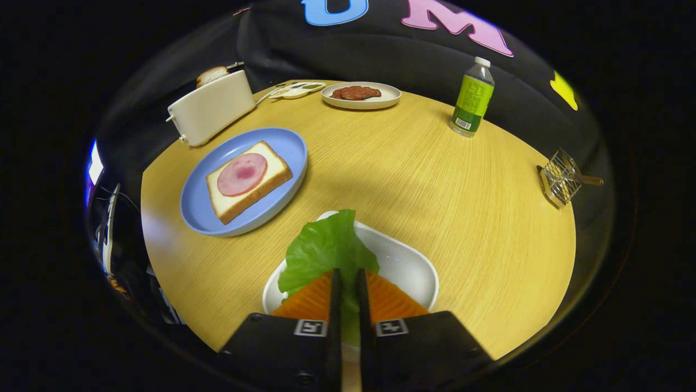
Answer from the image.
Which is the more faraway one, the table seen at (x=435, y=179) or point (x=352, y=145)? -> Point (x=352, y=145)
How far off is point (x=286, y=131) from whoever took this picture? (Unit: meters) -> About 0.257 m
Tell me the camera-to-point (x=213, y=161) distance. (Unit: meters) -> About 0.250 m
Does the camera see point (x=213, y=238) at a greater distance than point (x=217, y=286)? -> Yes
